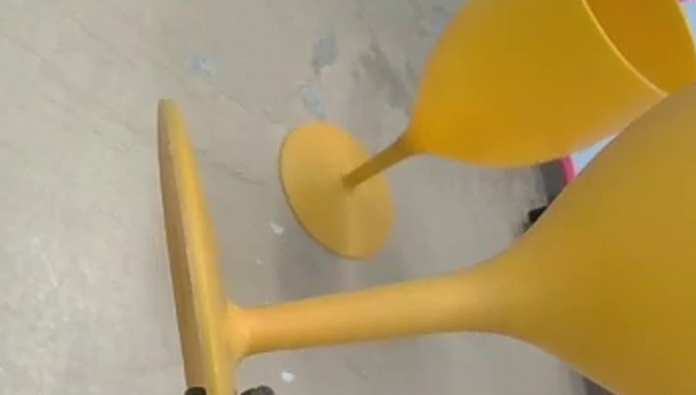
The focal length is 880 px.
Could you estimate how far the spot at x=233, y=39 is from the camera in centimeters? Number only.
45
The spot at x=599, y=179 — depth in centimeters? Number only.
15
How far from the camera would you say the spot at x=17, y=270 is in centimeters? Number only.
31
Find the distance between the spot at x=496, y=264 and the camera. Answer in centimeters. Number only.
15
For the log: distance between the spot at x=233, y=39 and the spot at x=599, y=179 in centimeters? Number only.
32
